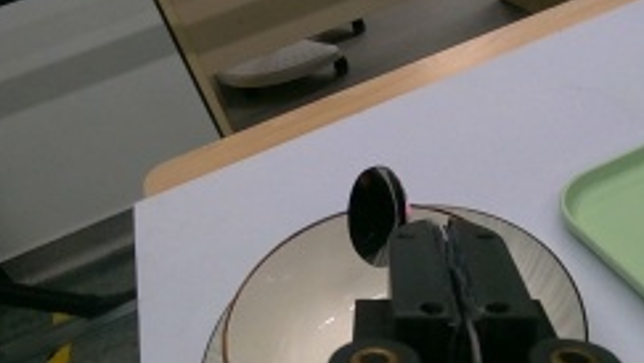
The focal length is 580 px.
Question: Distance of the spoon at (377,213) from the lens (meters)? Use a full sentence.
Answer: Along the camera's viewing axis, the spoon at (377,213) is 0.202 m out.

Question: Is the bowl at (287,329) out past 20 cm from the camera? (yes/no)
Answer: yes

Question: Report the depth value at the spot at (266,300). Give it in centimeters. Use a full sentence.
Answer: The estimated depth of the spot at (266,300) from the camera is 24.9 cm.

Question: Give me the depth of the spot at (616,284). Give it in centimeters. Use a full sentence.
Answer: From where the picture was taken, the spot at (616,284) is about 27.4 cm away.

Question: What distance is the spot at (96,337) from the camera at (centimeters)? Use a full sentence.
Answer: In this image, the depth of the spot at (96,337) is roughly 127.2 cm.

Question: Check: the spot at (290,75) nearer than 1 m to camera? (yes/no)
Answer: no

